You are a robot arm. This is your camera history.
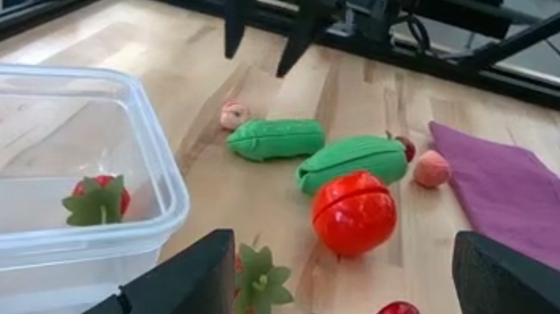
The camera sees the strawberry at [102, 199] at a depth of 28.7 centimetres.
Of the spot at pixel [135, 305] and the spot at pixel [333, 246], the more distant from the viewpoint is the spot at pixel [333, 246].
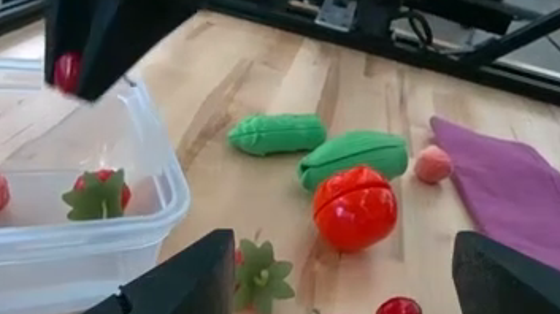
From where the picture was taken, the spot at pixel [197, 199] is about 32.3 centimetres away.
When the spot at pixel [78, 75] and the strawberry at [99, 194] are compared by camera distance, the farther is the strawberry at [99, 194].
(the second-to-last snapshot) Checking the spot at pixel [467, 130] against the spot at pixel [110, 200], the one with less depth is the spot at pixel [110, 200].
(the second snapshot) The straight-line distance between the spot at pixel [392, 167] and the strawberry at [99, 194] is 19.8 centimetres.
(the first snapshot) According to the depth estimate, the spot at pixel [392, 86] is 55.7 centimetres from the camera.
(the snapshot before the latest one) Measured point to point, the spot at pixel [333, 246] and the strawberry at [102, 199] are 13.4 centimetres apart.
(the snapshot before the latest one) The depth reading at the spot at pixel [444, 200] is 38.9 centimetres.
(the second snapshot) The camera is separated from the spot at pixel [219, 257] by 9.1 centimetres.
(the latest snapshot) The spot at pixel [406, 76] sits 58.0 centimetres from the camera.
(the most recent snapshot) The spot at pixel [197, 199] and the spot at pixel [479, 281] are 24.7 centimetres apart.
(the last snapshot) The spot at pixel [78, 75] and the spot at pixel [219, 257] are 18.5 centimetres apart.
